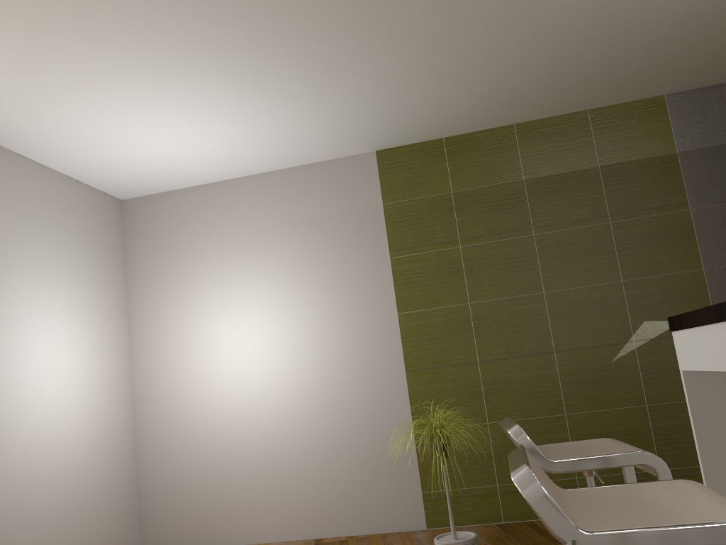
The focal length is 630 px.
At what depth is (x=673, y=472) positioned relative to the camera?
13.3ft

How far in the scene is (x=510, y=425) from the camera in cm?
201

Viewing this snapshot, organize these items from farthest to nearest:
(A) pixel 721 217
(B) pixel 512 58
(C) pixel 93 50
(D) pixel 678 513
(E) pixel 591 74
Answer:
1. (A) pixel 721 217
2. (E) pixel 591 74
3. (B) pixel 512 58
4. (C) pixel 93 50
5. (D) pixel 678 513

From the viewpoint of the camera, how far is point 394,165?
187 inches

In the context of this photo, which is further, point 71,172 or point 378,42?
point 71,172

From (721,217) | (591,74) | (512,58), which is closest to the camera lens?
(512,58)

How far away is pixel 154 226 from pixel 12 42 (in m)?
2.31

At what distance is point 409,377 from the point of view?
14.7 feet

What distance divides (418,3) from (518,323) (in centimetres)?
231

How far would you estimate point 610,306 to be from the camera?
429 cm

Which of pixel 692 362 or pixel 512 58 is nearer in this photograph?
pixel 692 362

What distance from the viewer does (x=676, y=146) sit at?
4354 mm

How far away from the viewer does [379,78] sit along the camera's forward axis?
144 inches

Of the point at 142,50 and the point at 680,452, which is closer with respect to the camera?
the point at 142,50

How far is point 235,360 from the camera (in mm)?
4772

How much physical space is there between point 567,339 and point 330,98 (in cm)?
226

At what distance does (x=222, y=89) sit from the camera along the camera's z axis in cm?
354

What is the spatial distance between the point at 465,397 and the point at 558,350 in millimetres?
714

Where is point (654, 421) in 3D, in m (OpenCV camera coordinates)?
(1.92, 0.98, 4.13)

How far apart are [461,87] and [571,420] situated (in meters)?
2.31

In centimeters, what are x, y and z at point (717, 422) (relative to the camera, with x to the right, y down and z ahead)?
(125, 53, 222)

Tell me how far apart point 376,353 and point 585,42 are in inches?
95.8

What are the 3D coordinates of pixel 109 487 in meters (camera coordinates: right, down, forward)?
(-1.78, 1.51, 4.42)
